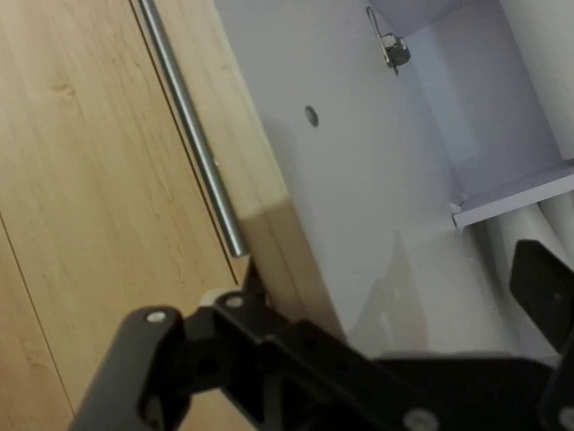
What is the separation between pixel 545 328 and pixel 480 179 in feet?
1.99

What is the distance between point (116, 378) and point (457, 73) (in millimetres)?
719

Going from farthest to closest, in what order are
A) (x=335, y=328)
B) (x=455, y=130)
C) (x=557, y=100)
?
(x=455, y=130), (x=557, y=100), (x=335, y=328)

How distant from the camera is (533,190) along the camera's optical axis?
0.49 m

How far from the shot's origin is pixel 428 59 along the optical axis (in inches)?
27.58

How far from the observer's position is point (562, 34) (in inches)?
20.26

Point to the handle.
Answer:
[193, 131]

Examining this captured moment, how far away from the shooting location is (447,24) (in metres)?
0.68

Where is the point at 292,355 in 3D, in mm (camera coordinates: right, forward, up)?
(1, 87, -28)

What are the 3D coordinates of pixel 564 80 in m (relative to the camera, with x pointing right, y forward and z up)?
(0.345, 0.525, 0.168)

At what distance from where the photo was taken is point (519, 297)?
15.2 cm

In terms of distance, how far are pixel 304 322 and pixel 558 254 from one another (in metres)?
0.56

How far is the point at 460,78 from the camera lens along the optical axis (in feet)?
2.25

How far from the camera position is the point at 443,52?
0.69 metres

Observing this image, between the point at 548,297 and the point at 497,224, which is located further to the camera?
the point at 497,224

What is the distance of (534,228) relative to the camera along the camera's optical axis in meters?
0.54

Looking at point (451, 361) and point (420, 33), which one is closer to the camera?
point (451, 361)

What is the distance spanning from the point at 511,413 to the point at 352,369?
0.099 feet
